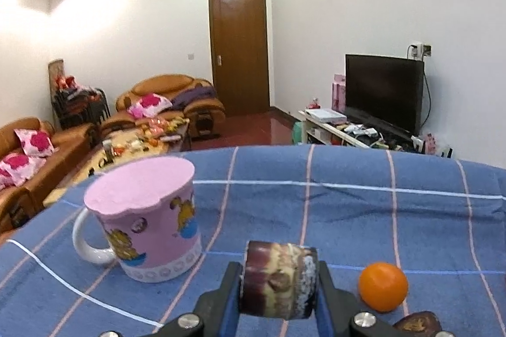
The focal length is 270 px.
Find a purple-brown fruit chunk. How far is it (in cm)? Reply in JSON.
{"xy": [280, 280], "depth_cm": 9.9}
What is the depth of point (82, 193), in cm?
29.3
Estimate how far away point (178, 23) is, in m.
3.17
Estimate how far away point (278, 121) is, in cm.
387.5
